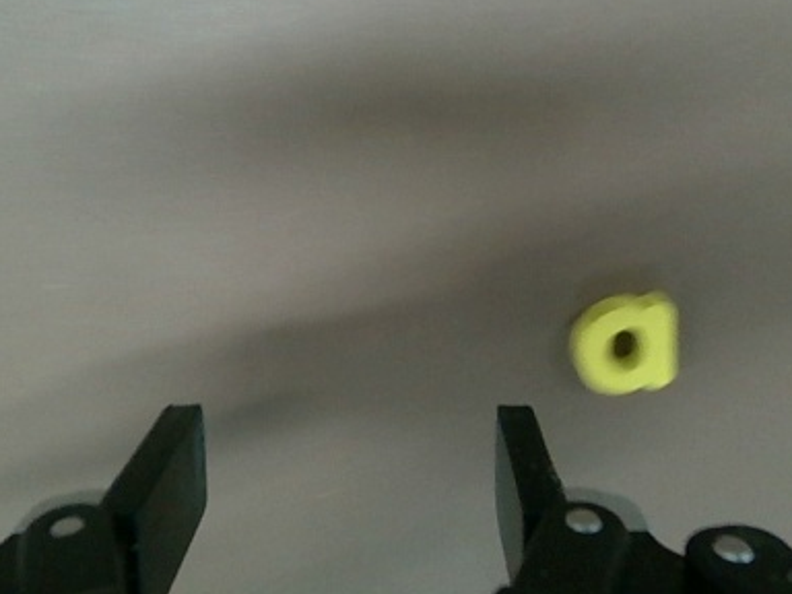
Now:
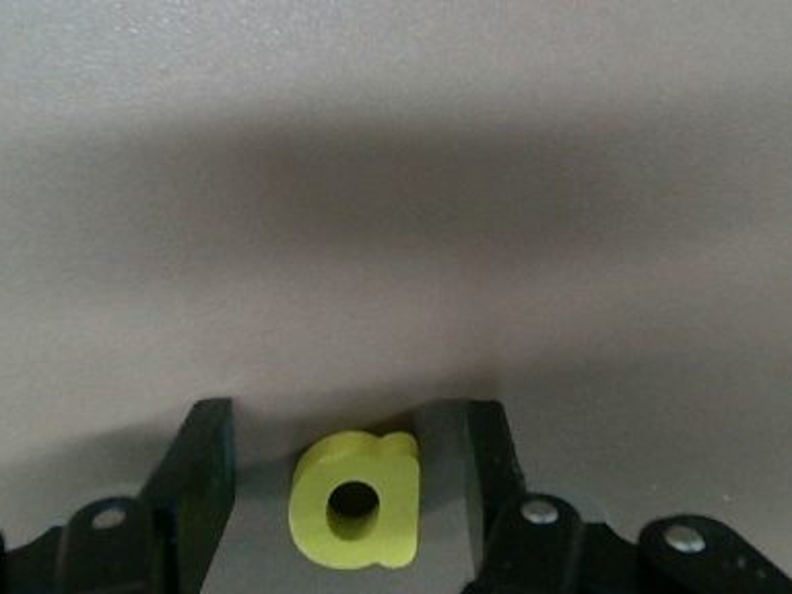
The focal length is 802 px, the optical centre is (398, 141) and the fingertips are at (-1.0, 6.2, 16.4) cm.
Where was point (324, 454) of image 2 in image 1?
[602, 313]
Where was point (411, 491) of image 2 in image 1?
[666, 332]
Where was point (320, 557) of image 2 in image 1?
[604, 387]
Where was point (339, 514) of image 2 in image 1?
[614, 355]
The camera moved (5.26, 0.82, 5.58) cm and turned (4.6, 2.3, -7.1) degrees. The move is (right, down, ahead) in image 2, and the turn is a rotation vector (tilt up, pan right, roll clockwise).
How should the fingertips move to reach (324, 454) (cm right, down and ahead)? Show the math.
In image 1: (602, 313)
Lens distortion: small
Without the rotation = (602, 313) rotated by (-4.6, -2.3, 7.1) degrees = (545, 402)
Shift in x = 545 - 324 = 221 px
Pixels from centre = 545 - 398 = 147 px
Depth = (focal length × move right - pixels from centre × move ahead) / shift = (802 × 5.26 - 147 × 5.58) / 221 = (4218.52 - 820.26) / 221 = 3398.26 / 221 = 15.4 cm
Right of the camera = (x - centre x) × depth / focal length = (324 - 398) × 15.4 / 802 = -1.4 cm
Down from the camera = (y - centre y) × depth / focal length = (454 - 141) × 15.4 / 802 = 6.0 cm
Offset = (right, down, depth) - fingertips = (-1.4, 6.0, 15.4) - (-1.0, 6.2, 16.4) = (-0.4, -0.2, -1.0) cm
Between the fingers? yes
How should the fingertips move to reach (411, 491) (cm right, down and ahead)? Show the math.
In image 1: (666, 332)
Lens distortion: small
Without the rotation = (666, 332) rotated by (-4.6, -2.3, 7.1) degrees = (607, 429)
Shift in x = 607 - 411 = 196 px
Pixels from centre = 607 - 398 = 209 px
Depth = (focal length × move right - pixels from centre × move ahead) / shift = (802 × 5.26 - 209 × 5.58) / 196 = (4218.52 - 1166.22) / 196 = 3052.3 / 196 = 15.6 cm
Right of the camera = (x - centre x) × depth / focal length = (411 - 398) × 15.6 / 802 = 0.3 cm
Down from the camera = (y - centre y) × depth / focal length = (491 - 141) × 15.6 / 802 = 6.8 cm
Offset = (right, down, depth) - fingertips = (0.3, 6.8, 15.6) - (-1.0, 6.2, 16.4) = (1.3, 0.6, -0.8) cm
Between the fingers? yes
